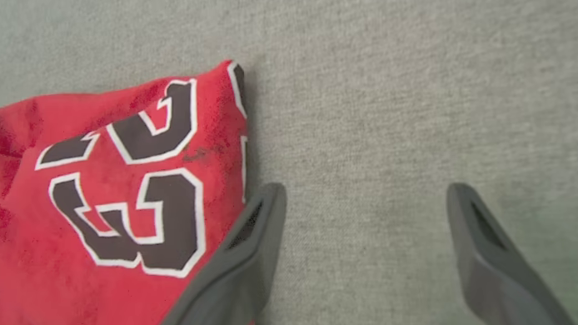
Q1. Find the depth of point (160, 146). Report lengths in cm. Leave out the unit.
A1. 18.2

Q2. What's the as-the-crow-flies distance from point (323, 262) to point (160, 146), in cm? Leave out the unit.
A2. 8.3

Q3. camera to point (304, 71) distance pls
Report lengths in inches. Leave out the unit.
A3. 6.7

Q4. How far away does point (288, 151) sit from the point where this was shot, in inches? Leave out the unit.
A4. 6.7

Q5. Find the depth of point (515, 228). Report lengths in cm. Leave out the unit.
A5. 11.7

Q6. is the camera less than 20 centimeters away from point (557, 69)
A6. Yep

